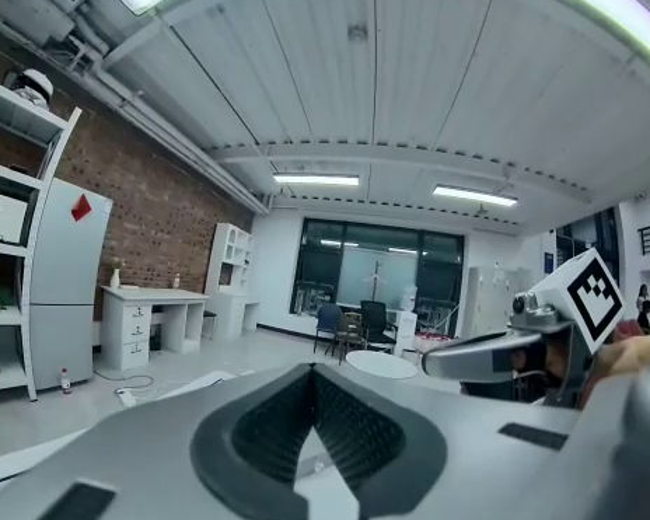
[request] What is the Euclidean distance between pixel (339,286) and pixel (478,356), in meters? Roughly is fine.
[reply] ~4.42 meters
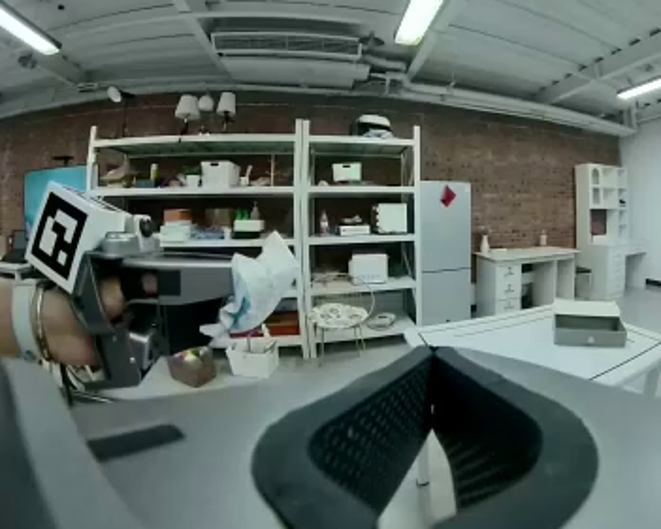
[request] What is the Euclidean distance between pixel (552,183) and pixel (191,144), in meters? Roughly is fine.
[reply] ~4.26 meters
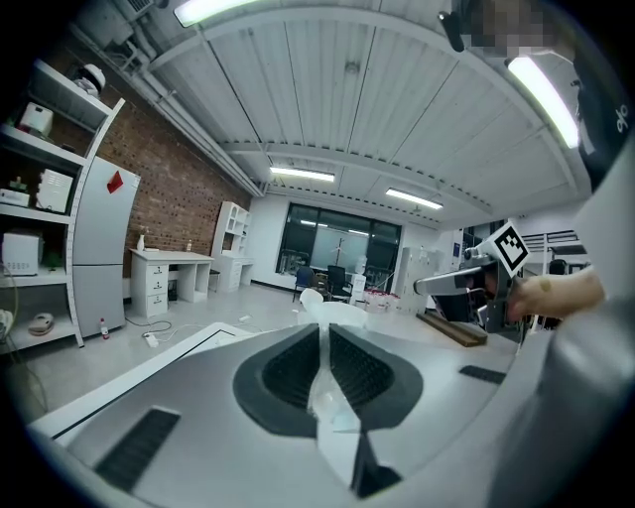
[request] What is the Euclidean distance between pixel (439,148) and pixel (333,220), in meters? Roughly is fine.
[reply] ~3.29 meters
